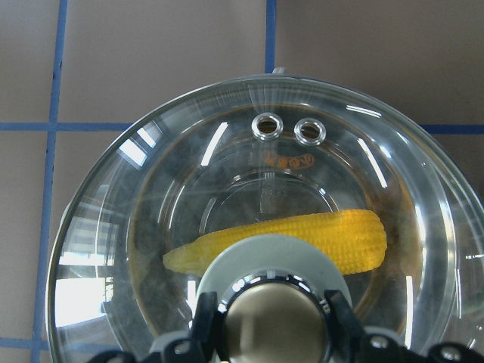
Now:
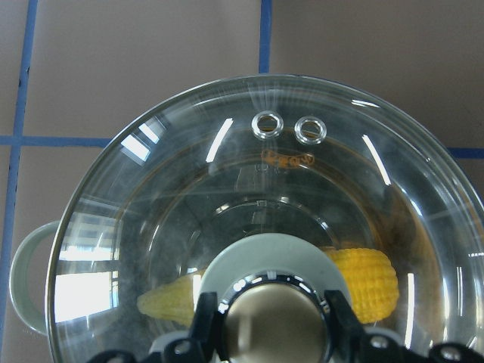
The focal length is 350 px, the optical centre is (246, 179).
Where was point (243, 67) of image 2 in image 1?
[252, 57]
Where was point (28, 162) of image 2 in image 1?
[63, 145]
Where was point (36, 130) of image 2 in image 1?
[69, 117]
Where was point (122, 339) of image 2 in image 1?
[153, 283]
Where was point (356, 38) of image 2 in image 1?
[353, 28]
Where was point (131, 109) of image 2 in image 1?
[152, 96]
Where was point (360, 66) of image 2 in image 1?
[357, 53]
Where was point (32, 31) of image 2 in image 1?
[64, 29]
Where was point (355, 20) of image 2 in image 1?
[353, 12]
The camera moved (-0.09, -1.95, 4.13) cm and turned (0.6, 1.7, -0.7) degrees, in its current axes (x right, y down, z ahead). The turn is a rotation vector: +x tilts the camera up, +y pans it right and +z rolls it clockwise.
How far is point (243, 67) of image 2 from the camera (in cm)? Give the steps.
Same point in image 1: (252, 57)
Lens distortion: small
Without the rotation = (252, 57) rotated by (-0.6, -1.7, 0.7) degrees = (243, 61)
Disparity in y = 61 - 67 = -6 px, too small to triangulate
Depth by eye ≈ 34.7 cm
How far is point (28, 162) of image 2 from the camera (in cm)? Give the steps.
Same point in image 1: (63, 145)
Lens distortion: small
Without the rotation = (63, 145) rotated by (-0.6, -1.7, 0.7) degrees = (50, 146)
Disparity in x = 50 - 28 = 22 px
Pixels from centre = 50 - 246 = -196 px
Depth = (focal length · move right - pixels from centre · move ahead) / disparity = (350 · (-0.09) - (-196) · 4.13) / 22 = (-31.5 - (-809.48)) / 22 = 777.98 / 22 = 35.4 cm
